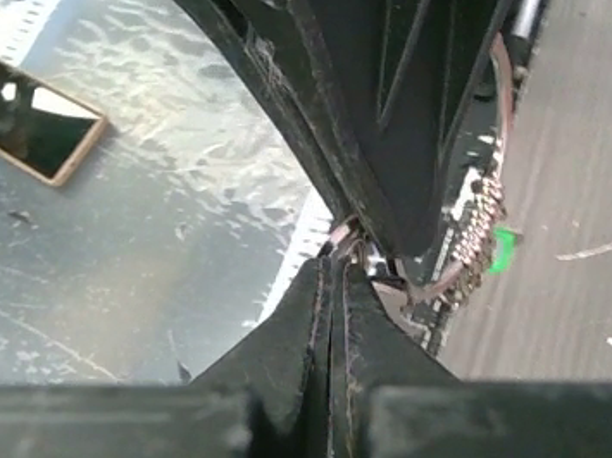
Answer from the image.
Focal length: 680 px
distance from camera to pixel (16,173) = 0.629 m
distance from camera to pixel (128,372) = 0.541 m
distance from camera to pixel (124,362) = 0.545 m
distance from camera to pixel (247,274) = 0.546 m
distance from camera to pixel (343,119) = 0.135 m
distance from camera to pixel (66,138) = 0.614 m
